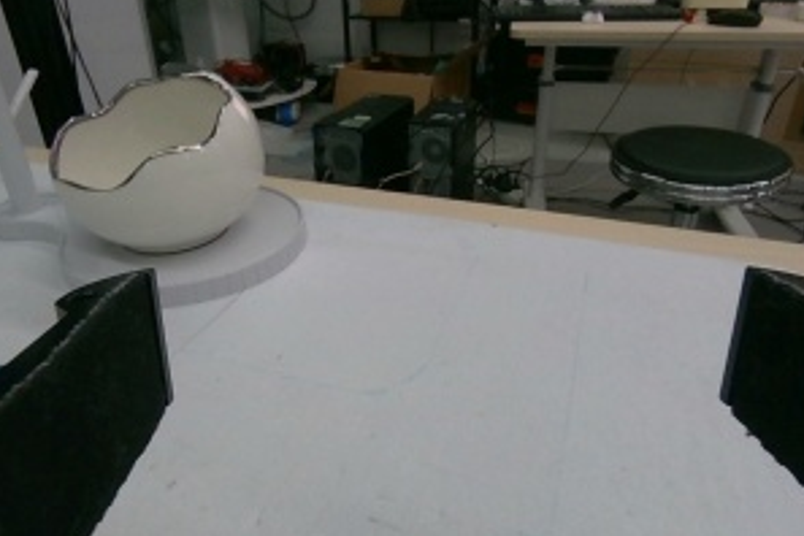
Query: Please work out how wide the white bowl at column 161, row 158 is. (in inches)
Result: 5 inches
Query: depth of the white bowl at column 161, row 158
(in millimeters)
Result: 332 millimeters
